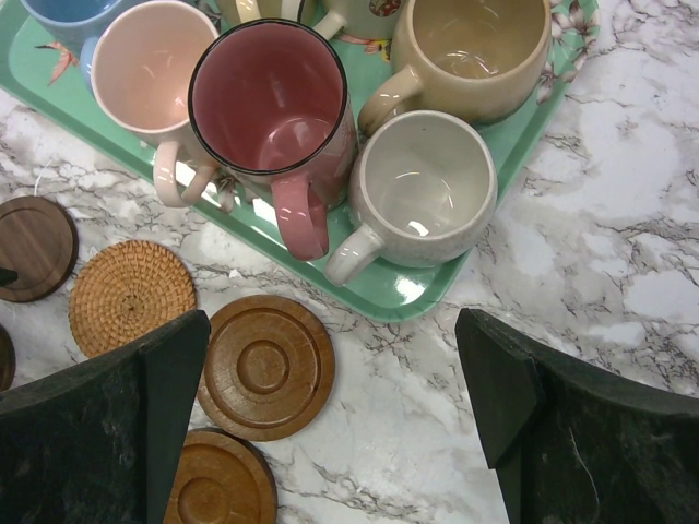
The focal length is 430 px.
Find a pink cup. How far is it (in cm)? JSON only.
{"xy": [270, 109], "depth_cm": 30.1}
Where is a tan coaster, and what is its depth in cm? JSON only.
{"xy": [134, 286], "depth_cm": 34.4}
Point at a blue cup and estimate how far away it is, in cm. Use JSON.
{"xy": [63, 21], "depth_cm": 30.3}
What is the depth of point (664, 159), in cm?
32.6
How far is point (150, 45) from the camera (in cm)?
28.6
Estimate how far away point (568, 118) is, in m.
0.335
